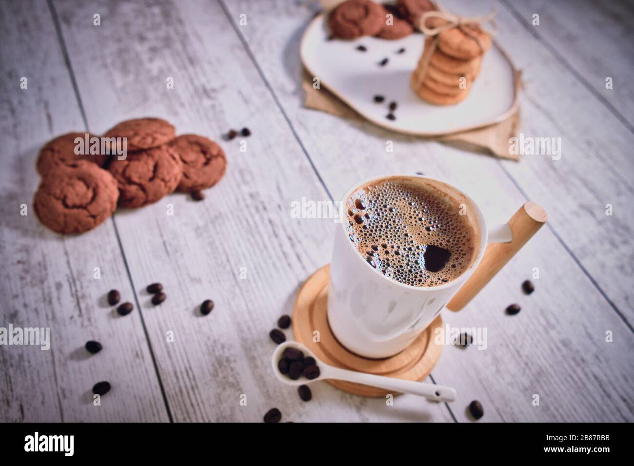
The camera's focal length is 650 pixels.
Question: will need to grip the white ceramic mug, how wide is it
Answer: 7.9cm

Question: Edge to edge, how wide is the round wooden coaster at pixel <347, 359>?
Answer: 10.2cm

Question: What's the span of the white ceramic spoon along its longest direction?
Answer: 12.3cm

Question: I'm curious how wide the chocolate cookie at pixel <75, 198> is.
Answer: 6.3cm

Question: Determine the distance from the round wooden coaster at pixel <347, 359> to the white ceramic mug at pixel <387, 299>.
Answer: 9.1cm

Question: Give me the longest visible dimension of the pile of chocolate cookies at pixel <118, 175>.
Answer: 14.7cm

